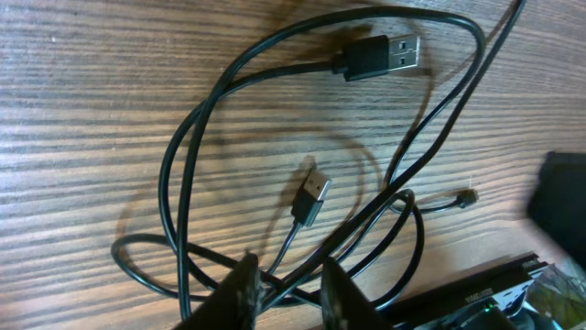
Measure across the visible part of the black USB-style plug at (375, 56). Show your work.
True span ≈ 1.5 cm
Opposite edges: (372, 37), (379, 74)
Span in the image = √((379 − 372)² + (74 − 37)²) = 38 px
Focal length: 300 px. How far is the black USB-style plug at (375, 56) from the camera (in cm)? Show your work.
Distance from the camera = focal length × true span ÷ span in the image = 300 × 1.5 ÷ 38 = 11.8 cm
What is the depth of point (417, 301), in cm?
32.0
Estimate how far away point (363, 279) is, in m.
0.247
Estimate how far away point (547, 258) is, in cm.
43.3
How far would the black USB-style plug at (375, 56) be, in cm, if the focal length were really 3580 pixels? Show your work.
Distance from the camera = focal length × true span ÷ span in the image = 3580 × 1.5 ÷ 38 = 141.3 cm
